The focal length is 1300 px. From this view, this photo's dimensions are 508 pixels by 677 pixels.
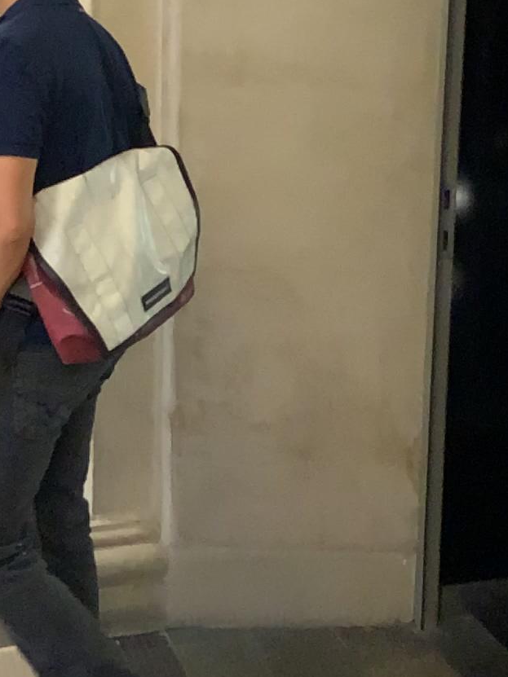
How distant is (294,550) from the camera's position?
3298 millimetres

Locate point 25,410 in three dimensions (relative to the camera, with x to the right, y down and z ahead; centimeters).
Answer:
(-41, 13, 235)

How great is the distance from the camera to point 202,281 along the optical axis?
3.08 meters

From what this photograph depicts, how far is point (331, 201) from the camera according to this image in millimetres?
3057

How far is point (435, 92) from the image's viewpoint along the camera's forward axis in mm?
2991

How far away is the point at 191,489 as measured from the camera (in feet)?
10.7

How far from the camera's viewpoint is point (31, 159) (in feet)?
7.18

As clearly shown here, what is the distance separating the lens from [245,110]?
3.00 metres

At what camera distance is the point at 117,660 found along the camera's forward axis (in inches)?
97.0

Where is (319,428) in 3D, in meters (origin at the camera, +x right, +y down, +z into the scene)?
(0.16, 0.22, 3.21)

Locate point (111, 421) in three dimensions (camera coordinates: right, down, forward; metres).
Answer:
(-0.35, 0.20, 3.19)

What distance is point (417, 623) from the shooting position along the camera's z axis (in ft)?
11.0
